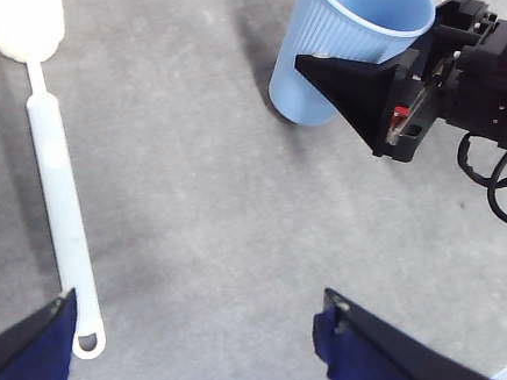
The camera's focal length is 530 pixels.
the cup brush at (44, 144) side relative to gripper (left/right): left
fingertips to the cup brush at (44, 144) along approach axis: 0.214 meters
